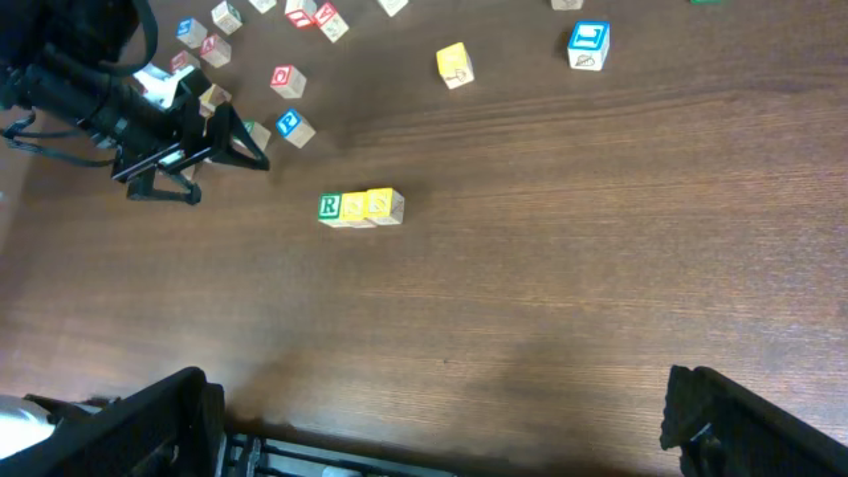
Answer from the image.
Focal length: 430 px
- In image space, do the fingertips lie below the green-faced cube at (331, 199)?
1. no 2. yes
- 2.
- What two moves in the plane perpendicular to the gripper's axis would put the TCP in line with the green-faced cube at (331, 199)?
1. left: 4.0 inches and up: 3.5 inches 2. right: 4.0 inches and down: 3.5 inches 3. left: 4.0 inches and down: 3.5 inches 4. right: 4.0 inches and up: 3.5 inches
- 3.
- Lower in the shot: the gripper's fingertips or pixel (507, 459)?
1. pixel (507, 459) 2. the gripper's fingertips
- 1.
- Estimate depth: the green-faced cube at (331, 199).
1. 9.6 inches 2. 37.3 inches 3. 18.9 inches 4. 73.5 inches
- 3.
